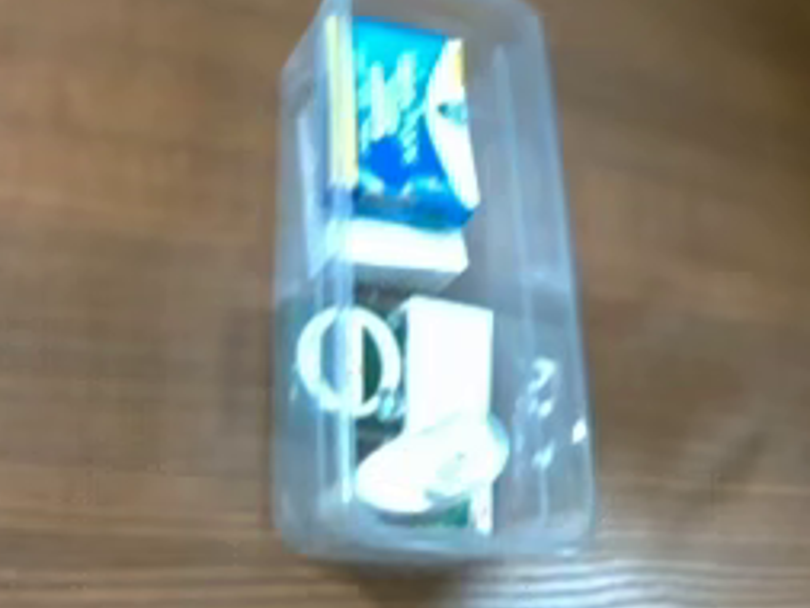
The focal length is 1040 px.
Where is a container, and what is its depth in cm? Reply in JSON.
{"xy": [421, 344], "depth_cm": 54.1}
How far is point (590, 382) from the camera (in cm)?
63.4
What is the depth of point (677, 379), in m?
0.671
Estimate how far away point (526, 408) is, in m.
0.541
